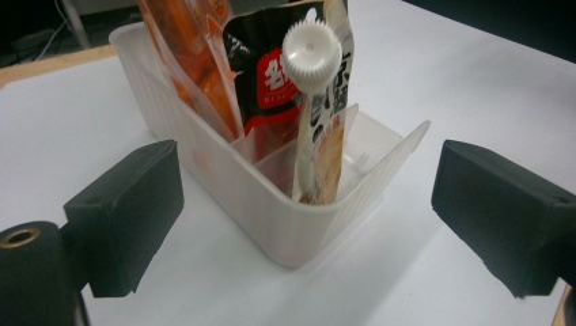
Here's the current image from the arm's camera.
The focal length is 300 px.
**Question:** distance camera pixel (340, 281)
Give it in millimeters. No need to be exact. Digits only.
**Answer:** 208

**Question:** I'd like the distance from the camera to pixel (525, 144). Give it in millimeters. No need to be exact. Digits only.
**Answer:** 339

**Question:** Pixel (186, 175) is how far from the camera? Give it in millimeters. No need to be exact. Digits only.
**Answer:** 261

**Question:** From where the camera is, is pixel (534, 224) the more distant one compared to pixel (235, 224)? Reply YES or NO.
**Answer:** NO.

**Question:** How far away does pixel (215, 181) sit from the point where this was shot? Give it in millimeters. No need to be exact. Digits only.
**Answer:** 211

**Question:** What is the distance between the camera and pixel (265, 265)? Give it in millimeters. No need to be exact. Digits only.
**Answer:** 212

